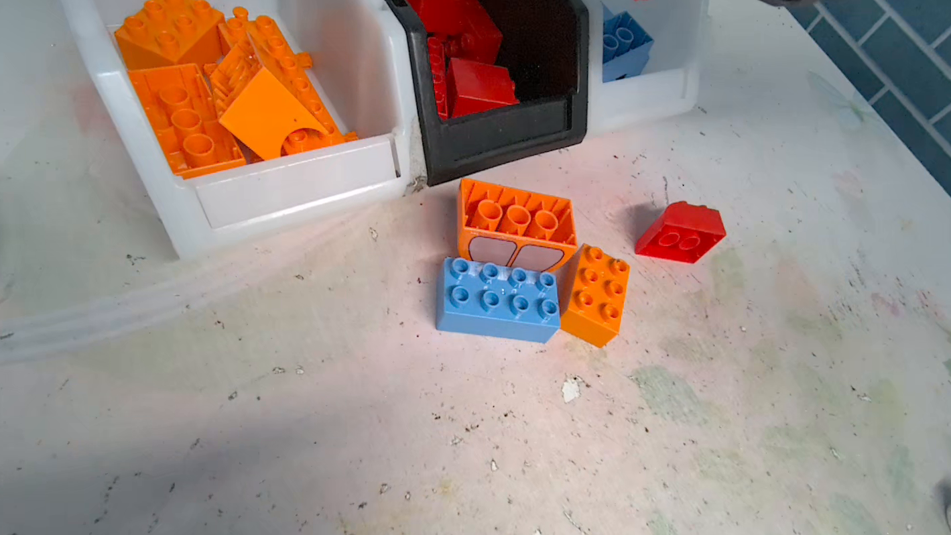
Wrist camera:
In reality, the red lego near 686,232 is 1.5 inches wide.
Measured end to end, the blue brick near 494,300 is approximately 2.6 inches.
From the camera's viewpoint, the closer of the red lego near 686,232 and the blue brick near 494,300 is the blue brick.
